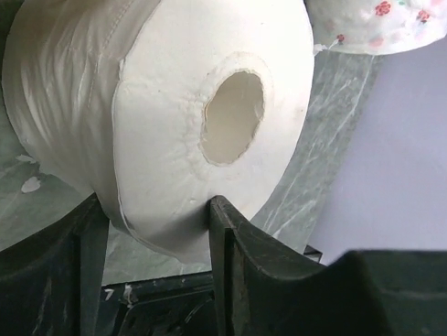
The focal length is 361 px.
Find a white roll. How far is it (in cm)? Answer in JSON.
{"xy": [131, 97], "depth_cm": 10.3}
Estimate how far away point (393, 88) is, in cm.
51.5
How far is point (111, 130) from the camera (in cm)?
10.5
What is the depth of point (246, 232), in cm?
10.2
